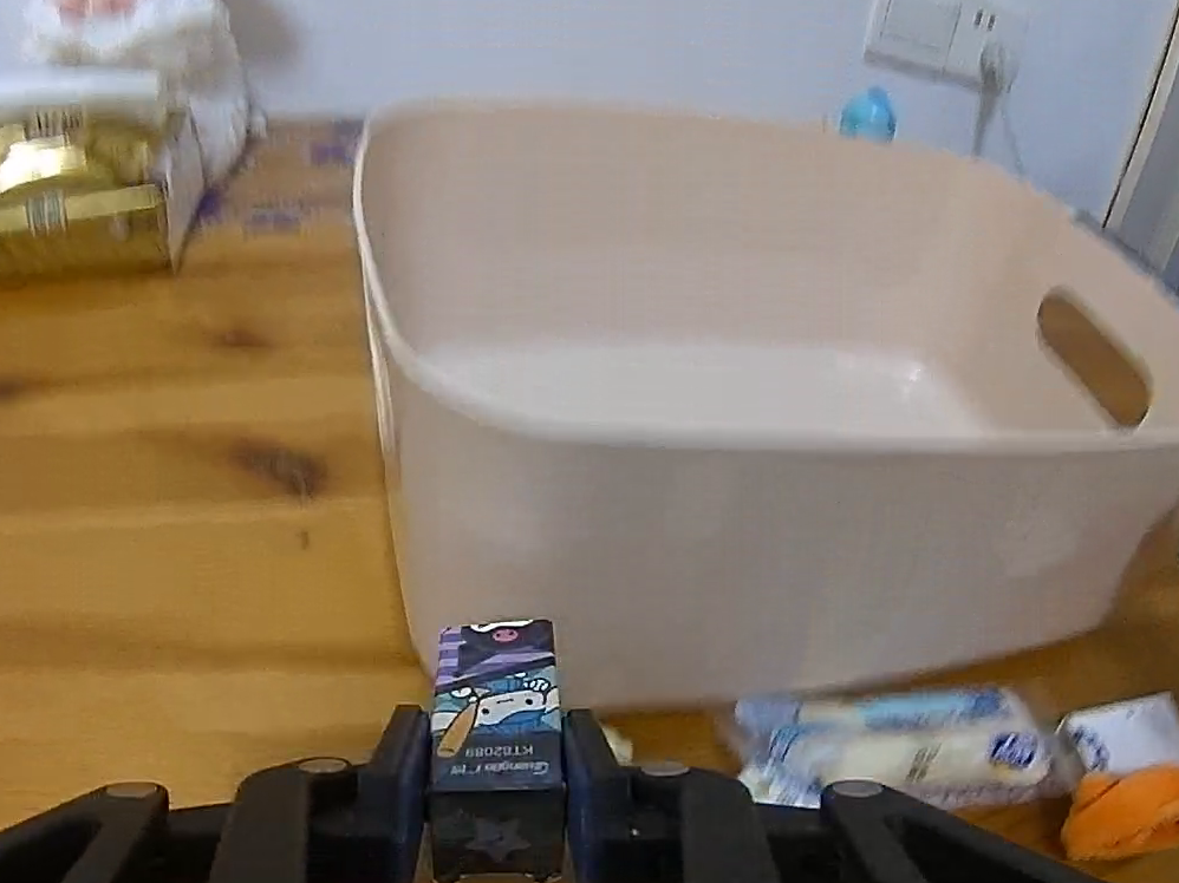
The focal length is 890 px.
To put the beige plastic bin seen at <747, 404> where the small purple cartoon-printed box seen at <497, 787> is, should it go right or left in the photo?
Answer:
left
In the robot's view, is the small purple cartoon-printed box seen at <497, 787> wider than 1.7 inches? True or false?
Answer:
false
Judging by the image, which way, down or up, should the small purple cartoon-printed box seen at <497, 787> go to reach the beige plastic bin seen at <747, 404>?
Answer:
up
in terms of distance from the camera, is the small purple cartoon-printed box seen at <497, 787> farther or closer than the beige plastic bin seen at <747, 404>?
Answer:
closer
